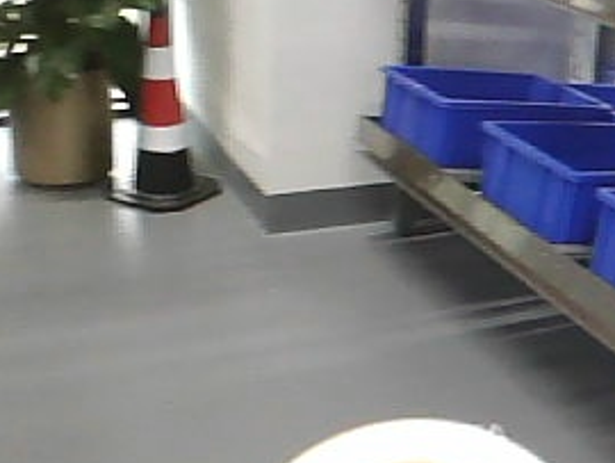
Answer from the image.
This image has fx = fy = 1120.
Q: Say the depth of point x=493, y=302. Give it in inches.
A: 108.6 inches from the camera.
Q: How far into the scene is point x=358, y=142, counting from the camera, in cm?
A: Roughly 298.0 centimeters from the viewpoint.
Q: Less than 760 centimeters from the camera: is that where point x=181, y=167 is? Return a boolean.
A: True
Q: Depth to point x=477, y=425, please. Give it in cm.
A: Looks like 222.4 centimeters.
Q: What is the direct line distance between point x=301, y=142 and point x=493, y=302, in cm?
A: Close to 65.3 centimeters.
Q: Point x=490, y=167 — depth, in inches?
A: About 95.0 inches from the camera.
